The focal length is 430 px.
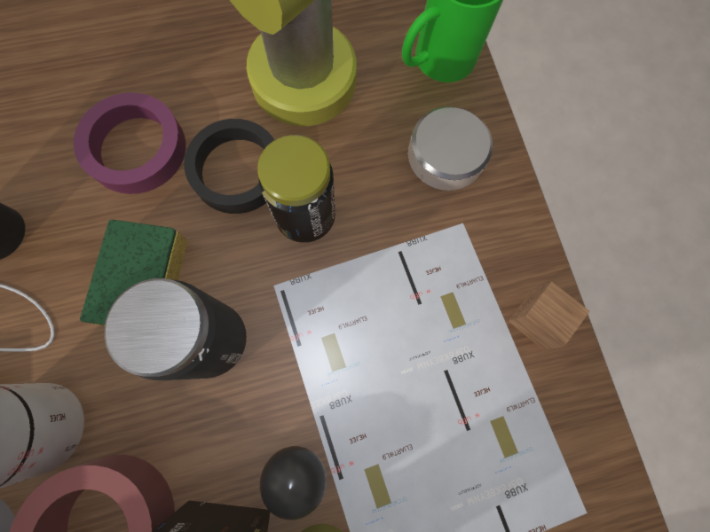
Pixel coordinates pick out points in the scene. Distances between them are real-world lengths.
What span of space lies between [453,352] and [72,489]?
0.35 m

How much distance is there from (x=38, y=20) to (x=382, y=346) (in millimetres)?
549

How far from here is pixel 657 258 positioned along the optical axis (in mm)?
1145

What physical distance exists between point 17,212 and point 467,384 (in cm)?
49.2

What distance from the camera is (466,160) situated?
44.0cm

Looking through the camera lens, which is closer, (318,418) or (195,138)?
(318,418)

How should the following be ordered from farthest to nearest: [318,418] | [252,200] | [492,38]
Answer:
1. [492,38]
2. [252,200]
3. [318,418]

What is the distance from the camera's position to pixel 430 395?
16.40 inches

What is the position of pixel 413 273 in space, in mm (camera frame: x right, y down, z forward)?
(60, 8, 445)

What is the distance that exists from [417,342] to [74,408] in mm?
323

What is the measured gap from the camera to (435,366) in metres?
0.42

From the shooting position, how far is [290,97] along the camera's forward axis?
1.482ft

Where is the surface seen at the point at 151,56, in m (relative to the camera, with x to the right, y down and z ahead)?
(-0.236, -0.243, 0.499)

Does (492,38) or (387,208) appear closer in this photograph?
(387,208)

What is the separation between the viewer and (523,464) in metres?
0.40

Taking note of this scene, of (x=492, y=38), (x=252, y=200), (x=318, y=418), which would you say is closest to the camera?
(x=318, y=418)

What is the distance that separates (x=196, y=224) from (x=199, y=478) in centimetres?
24.6

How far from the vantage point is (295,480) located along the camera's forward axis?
0.34 meters

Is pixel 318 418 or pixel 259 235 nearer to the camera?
pixel 318 418

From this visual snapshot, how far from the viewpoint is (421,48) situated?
1.582ft

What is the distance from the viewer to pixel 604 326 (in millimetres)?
1097

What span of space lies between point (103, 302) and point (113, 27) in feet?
1.11

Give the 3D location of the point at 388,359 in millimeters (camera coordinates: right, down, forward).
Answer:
(33, 92, 424)
